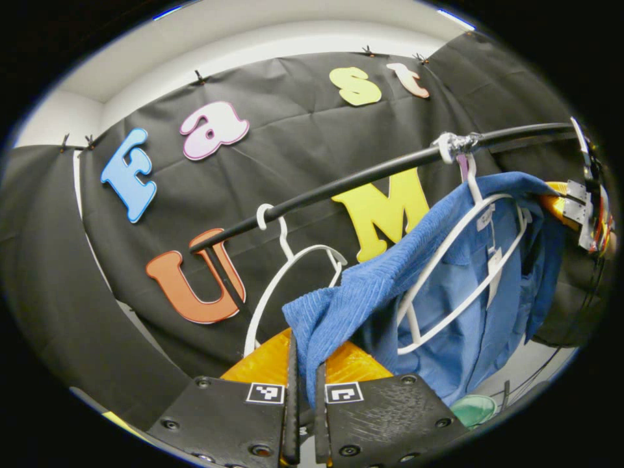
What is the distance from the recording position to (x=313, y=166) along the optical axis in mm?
549

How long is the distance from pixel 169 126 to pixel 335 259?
70.9 centimetres

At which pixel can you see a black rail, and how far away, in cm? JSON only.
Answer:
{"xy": [347, 185], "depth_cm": 21.5}

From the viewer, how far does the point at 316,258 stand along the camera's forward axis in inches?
22.39

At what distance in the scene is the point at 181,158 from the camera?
0.474 metres

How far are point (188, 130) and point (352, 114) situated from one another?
1.688ft

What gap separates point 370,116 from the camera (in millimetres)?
574

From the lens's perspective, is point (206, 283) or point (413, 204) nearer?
point (206, 283)

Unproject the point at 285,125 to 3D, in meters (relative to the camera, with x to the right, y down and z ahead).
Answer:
(-0.074, -0.355, 0.521)

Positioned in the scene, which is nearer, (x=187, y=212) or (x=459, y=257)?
(x=459, y=257)

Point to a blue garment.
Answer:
(477, 305)

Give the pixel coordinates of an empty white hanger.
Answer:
(291, 260)

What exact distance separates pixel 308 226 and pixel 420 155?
40.8 cm

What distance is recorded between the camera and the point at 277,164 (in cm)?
52.8

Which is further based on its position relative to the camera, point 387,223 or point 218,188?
point 387,223

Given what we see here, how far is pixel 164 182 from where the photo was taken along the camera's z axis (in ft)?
1.541

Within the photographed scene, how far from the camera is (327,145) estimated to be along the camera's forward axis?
0.551 meters

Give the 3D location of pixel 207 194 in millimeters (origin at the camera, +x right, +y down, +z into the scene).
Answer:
(-281, -122, 498)

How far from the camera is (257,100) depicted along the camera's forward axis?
1.623 feet

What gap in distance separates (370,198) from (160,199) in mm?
612
